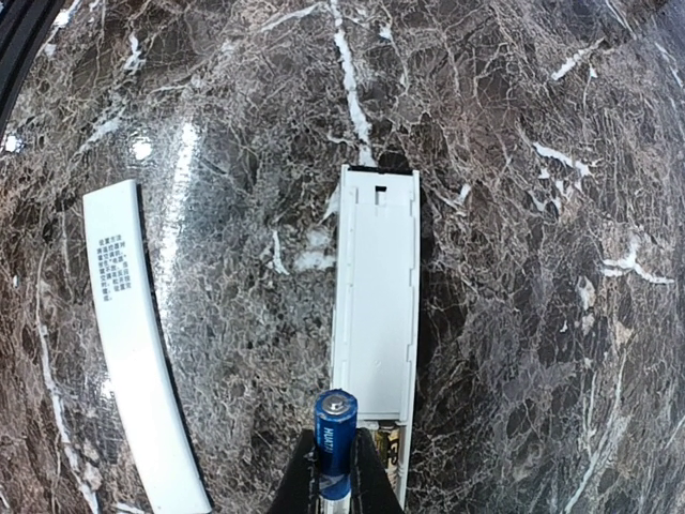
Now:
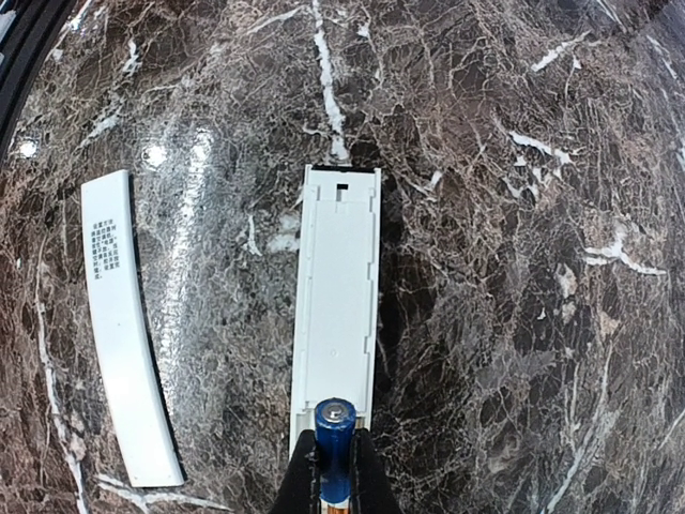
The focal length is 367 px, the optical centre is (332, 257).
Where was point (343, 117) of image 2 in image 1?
[369, 125]
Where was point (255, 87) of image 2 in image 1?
[273, 89]
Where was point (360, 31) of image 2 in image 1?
[382, 32]
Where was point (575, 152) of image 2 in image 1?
[594, 164]
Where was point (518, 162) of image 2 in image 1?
[542, 174]
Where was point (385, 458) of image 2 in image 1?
[417, 474]
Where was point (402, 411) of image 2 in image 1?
[434, 428]
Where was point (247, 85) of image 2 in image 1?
[265, 87]
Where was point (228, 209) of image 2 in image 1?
[250, 224]
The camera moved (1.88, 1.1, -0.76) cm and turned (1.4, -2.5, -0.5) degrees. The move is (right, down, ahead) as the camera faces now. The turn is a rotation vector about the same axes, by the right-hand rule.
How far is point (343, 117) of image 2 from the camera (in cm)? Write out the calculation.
Match in image 1: (369, 125)
Lens distortion: too large to triangulate
Depth by eye ≈ 16.5 cm
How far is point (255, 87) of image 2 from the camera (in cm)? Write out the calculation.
Match in image 1: (273, 89)
Lens distortion: too large to triangulate
Depth by eye ≈ 16.7 cm
